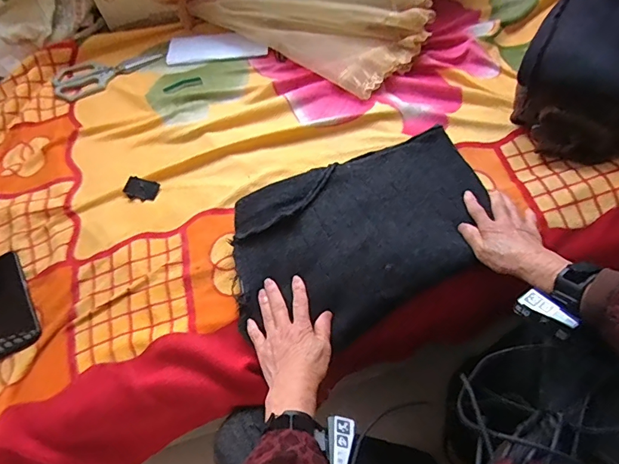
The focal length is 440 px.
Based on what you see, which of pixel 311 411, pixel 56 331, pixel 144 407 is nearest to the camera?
pixel 311 411

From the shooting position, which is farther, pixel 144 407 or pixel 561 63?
pixel 561 63

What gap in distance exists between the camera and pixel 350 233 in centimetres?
62.0

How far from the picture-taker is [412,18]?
2.922 ft

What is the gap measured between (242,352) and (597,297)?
426 millimetres

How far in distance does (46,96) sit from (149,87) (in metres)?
0.221

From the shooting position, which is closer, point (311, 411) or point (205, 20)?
point (311, 411)

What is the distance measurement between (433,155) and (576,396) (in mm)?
408

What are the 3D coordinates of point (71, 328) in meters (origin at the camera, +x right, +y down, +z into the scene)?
(-0.341, 0.142, 0.639)

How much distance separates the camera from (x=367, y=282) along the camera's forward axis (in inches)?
22.58

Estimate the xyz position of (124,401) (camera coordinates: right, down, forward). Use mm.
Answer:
(-244, 226, 575)

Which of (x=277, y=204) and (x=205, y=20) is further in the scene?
(x=205, y=20)

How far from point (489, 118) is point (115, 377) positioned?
733 mm

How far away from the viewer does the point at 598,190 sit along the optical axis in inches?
25.88

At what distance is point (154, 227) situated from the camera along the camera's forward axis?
0.730 m

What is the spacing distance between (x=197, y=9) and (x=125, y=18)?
18.0 cm

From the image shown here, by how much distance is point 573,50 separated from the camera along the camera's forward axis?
69.7cm

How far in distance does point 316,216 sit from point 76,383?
1.301ft

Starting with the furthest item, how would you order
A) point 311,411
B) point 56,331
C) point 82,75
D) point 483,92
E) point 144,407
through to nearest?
point 82,75
point 483,92
point 56,331
point 144,407
point 311,411

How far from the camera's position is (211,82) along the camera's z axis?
949mm

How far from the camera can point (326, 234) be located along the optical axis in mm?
626

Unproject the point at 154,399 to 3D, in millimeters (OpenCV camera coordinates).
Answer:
(-205, 225, 577)

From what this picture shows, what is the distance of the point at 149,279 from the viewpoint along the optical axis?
2.198ft
